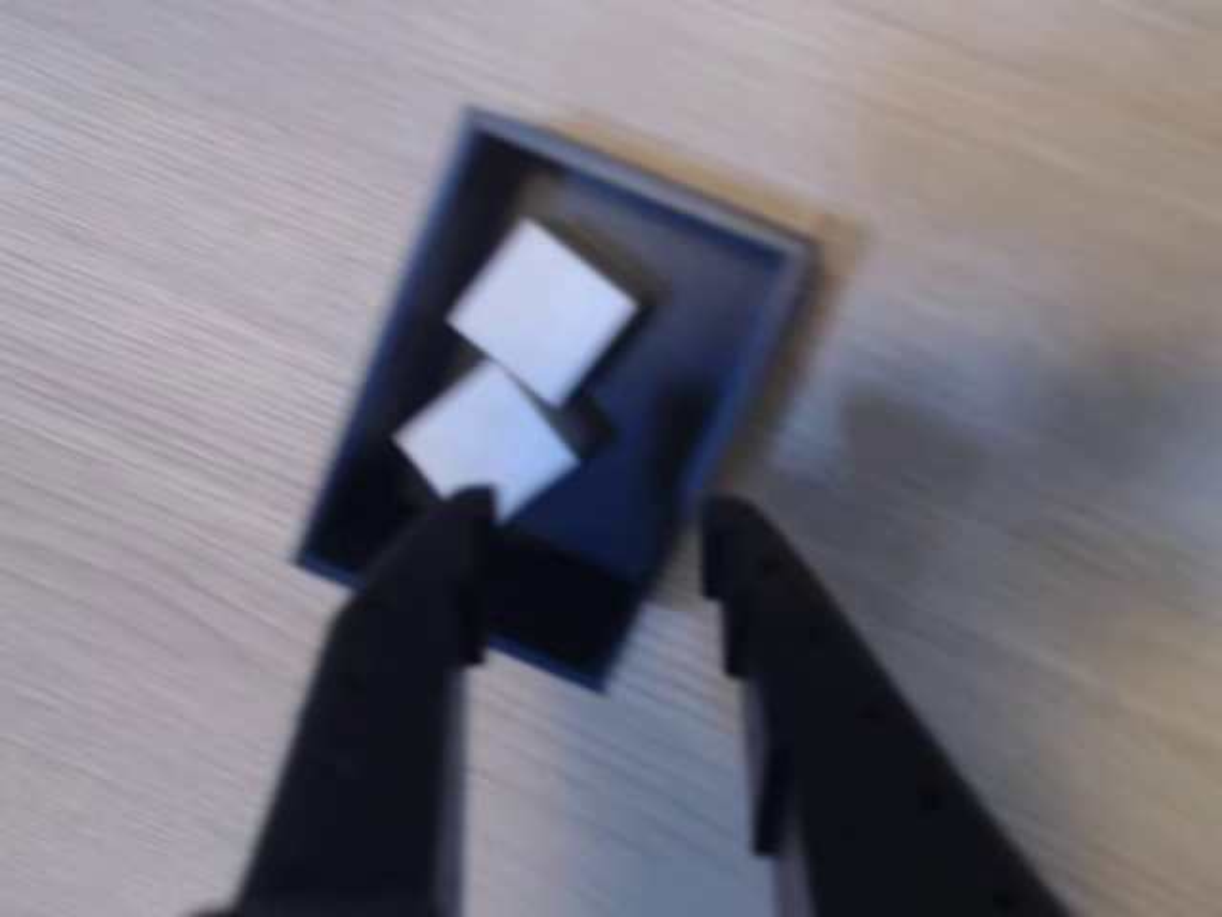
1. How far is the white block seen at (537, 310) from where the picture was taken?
Its depth is about 14.6 cm.
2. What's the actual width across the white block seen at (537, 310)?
Somewhere near 2.5 cm.
